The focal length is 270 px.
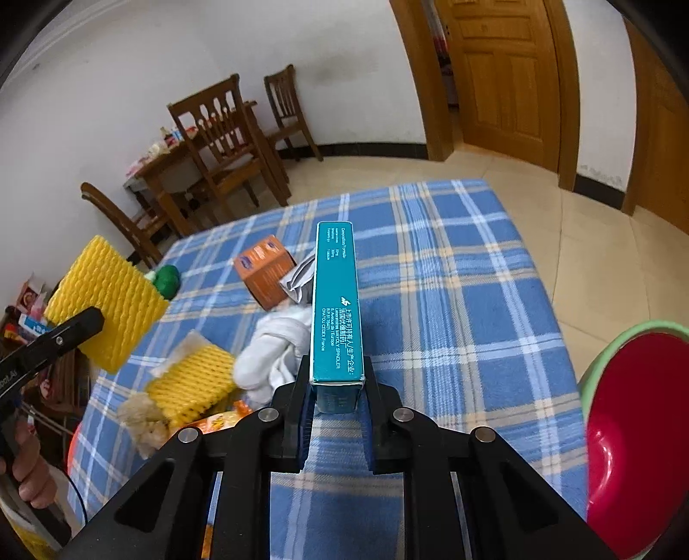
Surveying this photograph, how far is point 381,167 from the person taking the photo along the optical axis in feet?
5.523

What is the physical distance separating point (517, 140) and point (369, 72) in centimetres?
106.6

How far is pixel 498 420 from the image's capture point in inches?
4.94

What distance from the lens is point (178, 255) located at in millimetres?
418

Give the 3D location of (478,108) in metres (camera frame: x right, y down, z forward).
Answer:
(0.962, -1.281, 1.313)

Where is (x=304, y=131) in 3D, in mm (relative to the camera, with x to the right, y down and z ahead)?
(-281, -1329, 1861)

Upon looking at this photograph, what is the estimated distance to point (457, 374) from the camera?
0.509 feet

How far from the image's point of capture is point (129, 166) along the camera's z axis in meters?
1.617

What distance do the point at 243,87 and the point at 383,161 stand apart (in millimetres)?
1621

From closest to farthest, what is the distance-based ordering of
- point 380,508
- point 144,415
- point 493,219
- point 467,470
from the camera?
point 467,470 → point 380,508 → point 144,415 → point 493,219

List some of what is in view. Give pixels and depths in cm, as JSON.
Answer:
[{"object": "blue plaid tablecloth", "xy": [452, 301], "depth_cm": 19.2}, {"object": "orange small carton", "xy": [264, 275], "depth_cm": 22.7}, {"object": "teal cardboard medicine box", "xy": [335, 310], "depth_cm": 10.5}]

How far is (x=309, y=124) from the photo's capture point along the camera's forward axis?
75.59 inches

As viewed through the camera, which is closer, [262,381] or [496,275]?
[262,381]

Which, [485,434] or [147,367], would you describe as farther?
[147,367]

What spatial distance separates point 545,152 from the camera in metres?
1.106

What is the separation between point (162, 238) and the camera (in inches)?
84.20

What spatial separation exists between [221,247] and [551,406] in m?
0.428

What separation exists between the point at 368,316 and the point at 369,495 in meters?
0.131
